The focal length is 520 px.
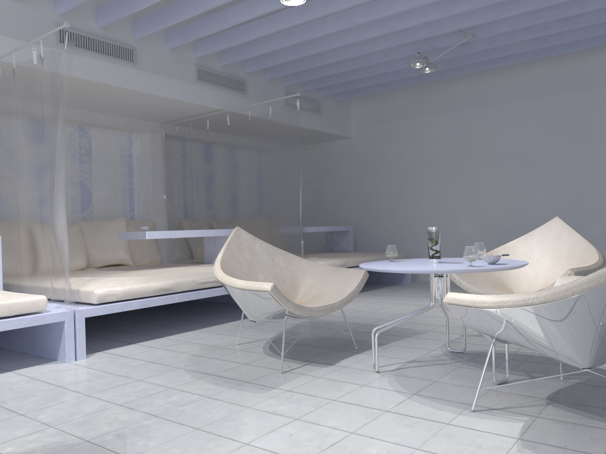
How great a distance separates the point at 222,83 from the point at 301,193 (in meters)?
1.56

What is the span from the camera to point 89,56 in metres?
4.29

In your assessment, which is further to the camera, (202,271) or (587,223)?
(587,223)

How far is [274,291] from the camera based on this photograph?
2.58m

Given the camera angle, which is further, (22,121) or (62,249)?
(22,121)

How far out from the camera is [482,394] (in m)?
2.23

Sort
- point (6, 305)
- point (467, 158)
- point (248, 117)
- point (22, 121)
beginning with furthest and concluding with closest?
point (467, 158) > point (248, 117) > point (22, 121) > point (6, 305)

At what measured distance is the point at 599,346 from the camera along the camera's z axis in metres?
1.77

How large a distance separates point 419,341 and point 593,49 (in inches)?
167

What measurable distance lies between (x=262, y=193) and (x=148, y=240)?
1.50 meters

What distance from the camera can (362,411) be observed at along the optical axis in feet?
6.80

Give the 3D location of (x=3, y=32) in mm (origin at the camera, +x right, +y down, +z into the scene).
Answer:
(-2147, -1395, 3767)

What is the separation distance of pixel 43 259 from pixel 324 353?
1874mm

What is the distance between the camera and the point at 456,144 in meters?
6.56

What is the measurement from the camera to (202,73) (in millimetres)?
5232

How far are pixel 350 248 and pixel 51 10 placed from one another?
4365mm

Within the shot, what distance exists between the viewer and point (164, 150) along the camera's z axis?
6022 millimetres

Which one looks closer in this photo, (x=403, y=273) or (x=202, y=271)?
(x=202, y=271)

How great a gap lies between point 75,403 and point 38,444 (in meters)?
0.44

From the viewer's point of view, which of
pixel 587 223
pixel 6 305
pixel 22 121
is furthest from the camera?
pixel 587 223

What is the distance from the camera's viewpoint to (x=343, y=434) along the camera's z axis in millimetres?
1850

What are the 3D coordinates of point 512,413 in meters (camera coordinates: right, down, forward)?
(0.80, 0.71, 2.00)

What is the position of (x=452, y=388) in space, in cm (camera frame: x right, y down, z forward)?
(66, 72, 233)
